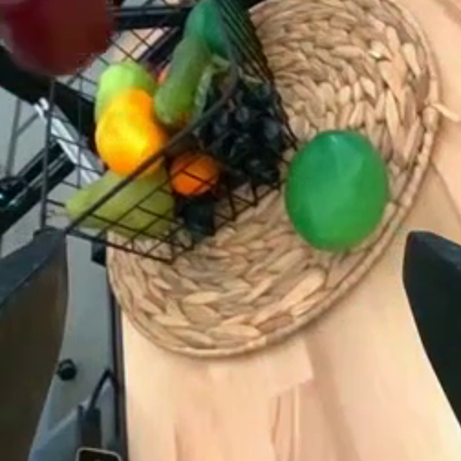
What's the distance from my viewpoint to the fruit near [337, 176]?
38.6 centimetres.
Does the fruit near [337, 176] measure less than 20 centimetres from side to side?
Yes.
